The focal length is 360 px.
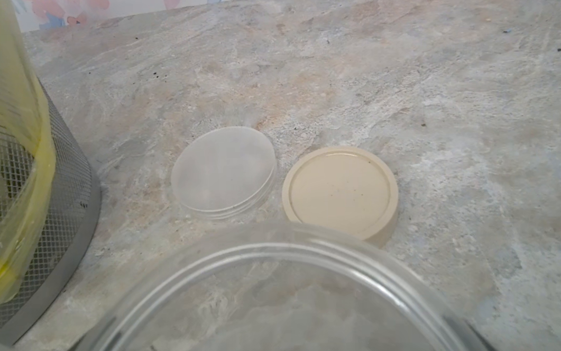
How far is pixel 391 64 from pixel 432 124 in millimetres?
93

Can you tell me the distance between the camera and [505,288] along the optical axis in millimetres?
208

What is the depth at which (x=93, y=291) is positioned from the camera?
253 millimetres

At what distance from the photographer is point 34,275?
0.235 metres

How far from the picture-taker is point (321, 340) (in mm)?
205

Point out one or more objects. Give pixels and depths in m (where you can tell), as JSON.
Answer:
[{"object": "clear lid", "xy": [222, 170]}, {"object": "tan lid", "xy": [340, 192], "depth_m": 0.249}]

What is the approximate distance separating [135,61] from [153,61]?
2.7 centimetres

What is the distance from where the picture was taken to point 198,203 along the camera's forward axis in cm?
28.3

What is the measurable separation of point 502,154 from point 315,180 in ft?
0.473

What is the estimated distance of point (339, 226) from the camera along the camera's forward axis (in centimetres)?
23.4

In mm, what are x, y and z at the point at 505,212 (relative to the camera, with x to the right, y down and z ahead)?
(150, 22, 236)

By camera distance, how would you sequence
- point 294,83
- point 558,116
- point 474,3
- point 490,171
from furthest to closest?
1. point 474,3
2. point 294,83
3. point 558,116
4. point 490,171

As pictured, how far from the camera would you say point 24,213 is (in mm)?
211

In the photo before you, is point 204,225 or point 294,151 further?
point 294,151

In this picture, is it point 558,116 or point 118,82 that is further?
point 118,82

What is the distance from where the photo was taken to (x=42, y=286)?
0.797 ft

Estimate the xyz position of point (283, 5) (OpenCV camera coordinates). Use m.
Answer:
(0.004, -0.230, 0.490)

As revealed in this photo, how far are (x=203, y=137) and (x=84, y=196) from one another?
103 mm
